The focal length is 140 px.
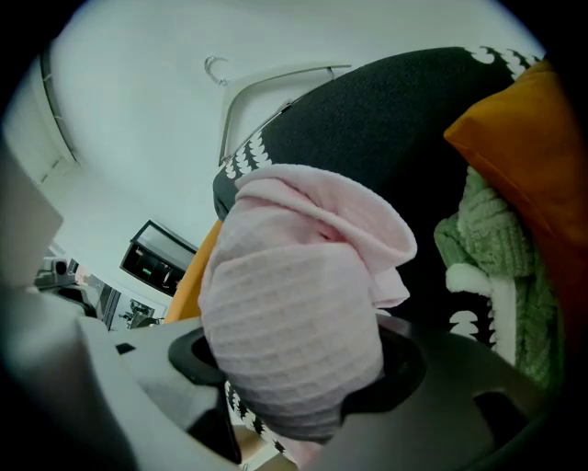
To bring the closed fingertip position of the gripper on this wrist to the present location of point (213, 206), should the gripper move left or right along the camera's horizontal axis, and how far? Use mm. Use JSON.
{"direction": "left", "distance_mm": 375}

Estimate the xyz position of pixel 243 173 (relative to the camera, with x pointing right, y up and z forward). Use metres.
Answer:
(-0.139, 0.173, 0.337)

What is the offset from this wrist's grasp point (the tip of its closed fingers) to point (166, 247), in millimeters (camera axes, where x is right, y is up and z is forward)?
(-1284, -42, 983)

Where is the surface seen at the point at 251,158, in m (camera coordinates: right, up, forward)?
(-0.109, 0.193, 0.302)

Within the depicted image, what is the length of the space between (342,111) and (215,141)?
0.358 m

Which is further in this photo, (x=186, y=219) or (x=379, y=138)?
(x=186, y=219)

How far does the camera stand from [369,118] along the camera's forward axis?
0.152 metres

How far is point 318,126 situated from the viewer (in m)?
0.198

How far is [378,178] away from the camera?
0.660 ft

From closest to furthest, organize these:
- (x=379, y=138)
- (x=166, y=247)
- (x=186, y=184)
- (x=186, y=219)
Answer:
(x=379, y=138) → (x=186, y=184) → (x=186, y=219) → (x=166, y=247)

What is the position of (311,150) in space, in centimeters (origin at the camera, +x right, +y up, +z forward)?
(2.9, 16.1, 22.9)

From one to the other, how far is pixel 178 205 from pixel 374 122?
95.2 centimetres

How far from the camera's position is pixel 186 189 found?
1.757 ft

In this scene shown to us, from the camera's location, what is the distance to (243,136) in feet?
0.984

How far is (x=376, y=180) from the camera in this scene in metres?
0.207

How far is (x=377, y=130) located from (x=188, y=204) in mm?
838

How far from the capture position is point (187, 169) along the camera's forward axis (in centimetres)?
43.6

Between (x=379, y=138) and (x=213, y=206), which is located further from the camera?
(x=213, y=206)

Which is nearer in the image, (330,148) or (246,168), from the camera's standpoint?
(330,148)

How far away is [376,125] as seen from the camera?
15.4cm

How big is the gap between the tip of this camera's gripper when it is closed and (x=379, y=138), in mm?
248

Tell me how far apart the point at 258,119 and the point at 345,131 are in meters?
0.208

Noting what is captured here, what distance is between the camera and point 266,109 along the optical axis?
0.234m

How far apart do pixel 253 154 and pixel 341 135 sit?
20.6 cm

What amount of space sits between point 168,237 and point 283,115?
61.12 inches

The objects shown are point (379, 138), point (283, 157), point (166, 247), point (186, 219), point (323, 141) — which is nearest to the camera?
point (379, 138)
